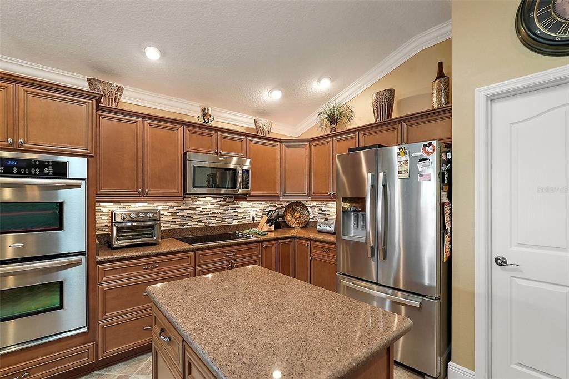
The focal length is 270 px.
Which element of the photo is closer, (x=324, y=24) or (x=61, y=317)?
(x=61, y=317)

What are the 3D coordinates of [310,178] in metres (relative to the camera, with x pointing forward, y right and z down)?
(3.89, 0.37, -0.16)

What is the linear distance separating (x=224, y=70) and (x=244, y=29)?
592mm

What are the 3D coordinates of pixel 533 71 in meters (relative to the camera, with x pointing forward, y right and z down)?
(1.77, 1.65, -0.78)

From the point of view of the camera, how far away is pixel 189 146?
313 cm

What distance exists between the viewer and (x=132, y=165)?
2738 mm

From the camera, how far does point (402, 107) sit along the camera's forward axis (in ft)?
10.7

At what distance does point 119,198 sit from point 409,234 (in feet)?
8.94

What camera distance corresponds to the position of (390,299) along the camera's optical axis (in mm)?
2361

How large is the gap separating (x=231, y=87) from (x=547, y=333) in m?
3.58

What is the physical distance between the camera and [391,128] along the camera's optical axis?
9.66 ft

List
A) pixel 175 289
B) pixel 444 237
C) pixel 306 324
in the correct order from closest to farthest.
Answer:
pixel 306 324 → pixel 175 289 → pixel 444 237

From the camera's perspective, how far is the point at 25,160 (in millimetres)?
1940

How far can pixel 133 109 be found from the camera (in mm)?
3029

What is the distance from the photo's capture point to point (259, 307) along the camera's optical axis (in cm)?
125

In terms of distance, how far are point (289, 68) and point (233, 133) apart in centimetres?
106

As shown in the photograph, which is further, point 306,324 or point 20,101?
point 20,101

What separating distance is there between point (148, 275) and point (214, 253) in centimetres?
67

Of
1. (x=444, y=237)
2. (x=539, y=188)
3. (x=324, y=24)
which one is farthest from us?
(x=324, y=24)

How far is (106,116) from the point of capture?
259 cm

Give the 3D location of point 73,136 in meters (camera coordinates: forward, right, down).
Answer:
(2.14, -1.68, -0.42)

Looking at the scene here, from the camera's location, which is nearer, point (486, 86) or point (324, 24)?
point (486, 86)

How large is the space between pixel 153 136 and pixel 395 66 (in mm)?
2966
